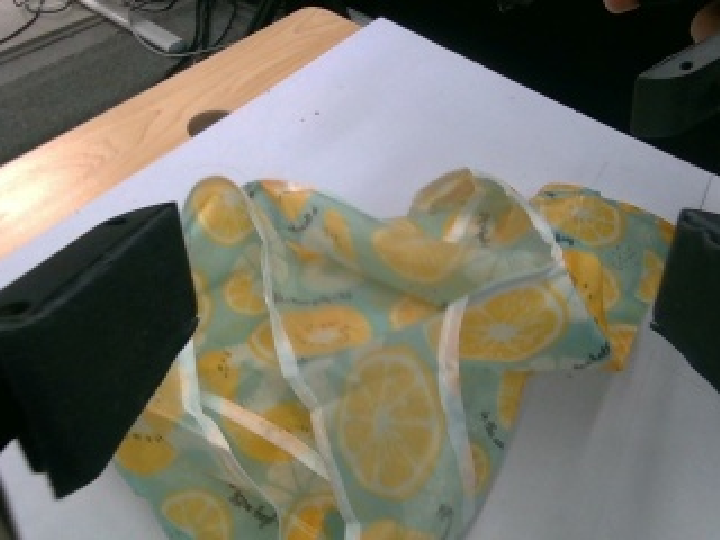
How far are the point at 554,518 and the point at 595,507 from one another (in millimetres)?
26

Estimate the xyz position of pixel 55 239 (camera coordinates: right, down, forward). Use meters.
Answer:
(-0.203, -0.020, 0.338)

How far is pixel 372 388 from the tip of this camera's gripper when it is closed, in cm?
13.1

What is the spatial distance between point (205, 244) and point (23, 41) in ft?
5.347

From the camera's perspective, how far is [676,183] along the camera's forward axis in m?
0.448

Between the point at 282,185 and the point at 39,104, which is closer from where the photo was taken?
the point at 282,185

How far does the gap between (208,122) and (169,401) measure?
0.300 meters

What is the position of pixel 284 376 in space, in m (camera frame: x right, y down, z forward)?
(-0.034, 0.049, 0.228)

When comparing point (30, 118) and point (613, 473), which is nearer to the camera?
point (613, 473)

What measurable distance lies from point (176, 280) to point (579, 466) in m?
0.277

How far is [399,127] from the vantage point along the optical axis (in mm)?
452

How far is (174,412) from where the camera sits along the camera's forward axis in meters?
0.234

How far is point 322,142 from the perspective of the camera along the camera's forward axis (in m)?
0.428

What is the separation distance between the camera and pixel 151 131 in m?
0.442

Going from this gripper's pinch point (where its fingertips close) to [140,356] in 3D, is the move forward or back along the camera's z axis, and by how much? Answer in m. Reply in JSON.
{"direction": "back", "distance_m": 0.031}

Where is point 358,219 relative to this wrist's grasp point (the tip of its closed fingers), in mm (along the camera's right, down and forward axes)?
(-12, -22, 152)

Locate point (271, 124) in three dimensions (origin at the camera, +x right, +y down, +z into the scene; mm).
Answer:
(-77, -127, 433)

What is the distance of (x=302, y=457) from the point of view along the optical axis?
22.7cm

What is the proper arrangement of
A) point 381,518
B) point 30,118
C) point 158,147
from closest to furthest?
point 381,518, point 158,147, point 30,118

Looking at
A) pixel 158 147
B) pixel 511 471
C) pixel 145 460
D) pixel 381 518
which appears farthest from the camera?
pixel 158 147

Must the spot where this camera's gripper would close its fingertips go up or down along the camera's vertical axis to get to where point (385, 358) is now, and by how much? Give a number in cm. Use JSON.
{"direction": "down", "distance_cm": 4.6}

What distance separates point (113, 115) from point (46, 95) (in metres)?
1.144

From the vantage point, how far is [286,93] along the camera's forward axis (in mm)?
463

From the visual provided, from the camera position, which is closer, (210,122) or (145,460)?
(145,460)

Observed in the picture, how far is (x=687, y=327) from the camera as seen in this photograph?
0.260ft

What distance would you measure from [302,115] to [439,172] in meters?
0.135

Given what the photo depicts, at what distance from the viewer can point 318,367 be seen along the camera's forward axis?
0.756 ft
